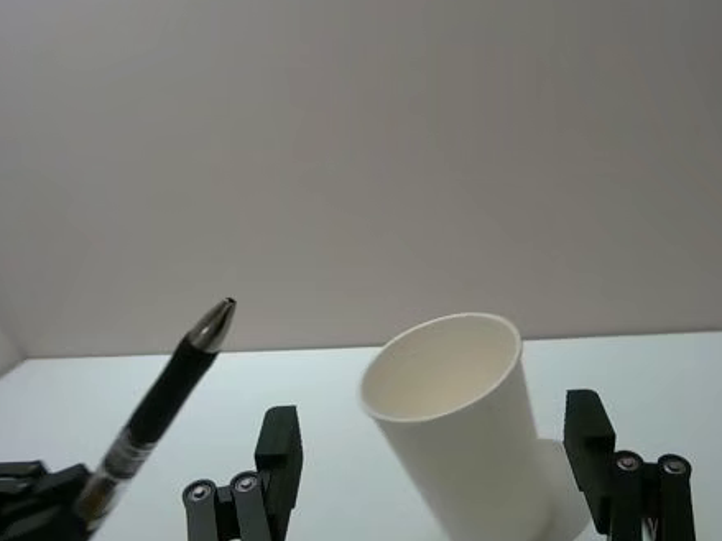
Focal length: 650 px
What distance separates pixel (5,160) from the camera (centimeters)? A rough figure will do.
69 centimeters
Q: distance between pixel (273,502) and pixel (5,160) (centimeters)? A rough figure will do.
66 centimeters
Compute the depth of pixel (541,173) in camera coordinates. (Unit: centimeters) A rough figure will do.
43 centimeters
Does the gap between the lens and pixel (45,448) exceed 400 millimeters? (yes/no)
yes
